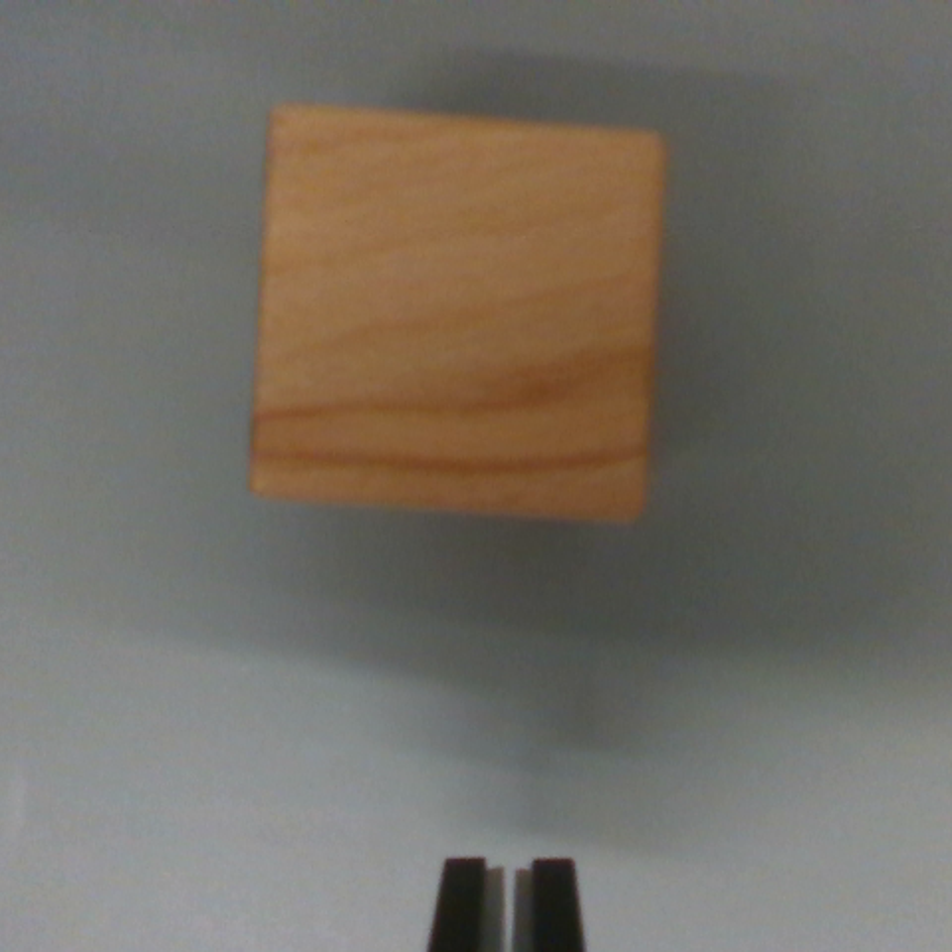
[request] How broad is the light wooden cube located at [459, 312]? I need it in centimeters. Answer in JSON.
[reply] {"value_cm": 4.4}
